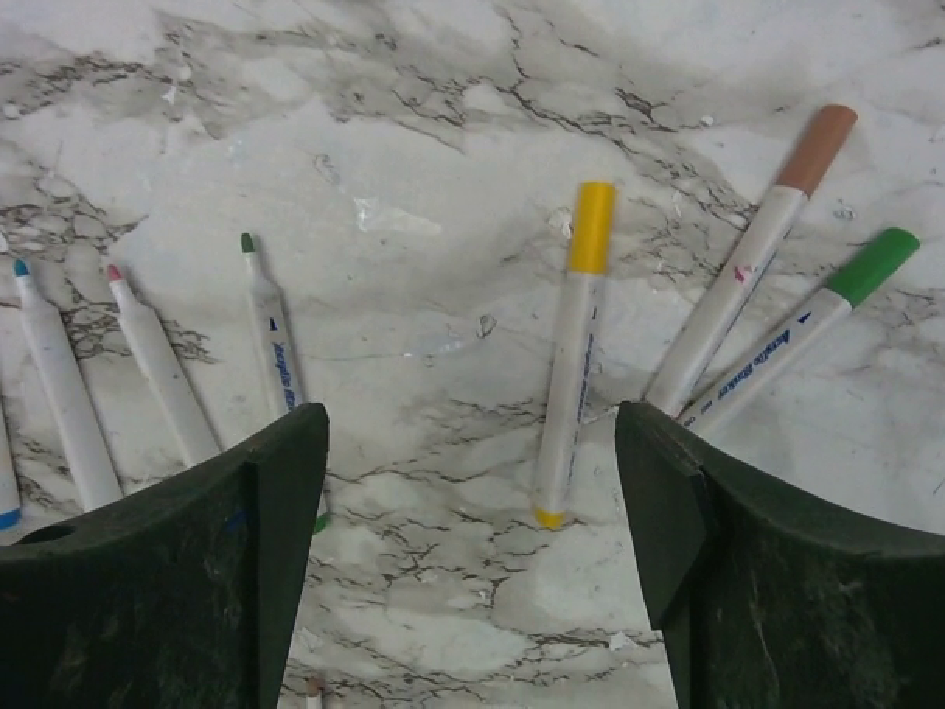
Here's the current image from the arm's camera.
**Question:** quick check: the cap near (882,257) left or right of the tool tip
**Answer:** right

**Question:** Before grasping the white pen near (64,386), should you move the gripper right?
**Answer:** no

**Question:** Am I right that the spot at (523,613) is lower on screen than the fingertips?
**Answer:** yes

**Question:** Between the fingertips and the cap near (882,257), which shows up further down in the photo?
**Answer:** the fingertips

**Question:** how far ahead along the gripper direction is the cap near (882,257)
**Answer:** roughly 6.8 cm

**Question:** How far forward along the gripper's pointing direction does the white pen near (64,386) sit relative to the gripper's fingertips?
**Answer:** roughly 5.1 cm

